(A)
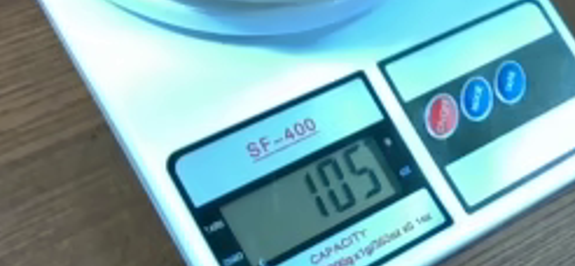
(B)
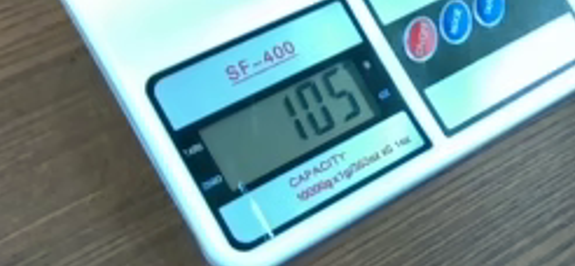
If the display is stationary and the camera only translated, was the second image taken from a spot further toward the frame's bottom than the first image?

Yes

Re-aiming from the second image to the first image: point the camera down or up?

Up

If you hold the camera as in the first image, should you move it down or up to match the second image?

Down

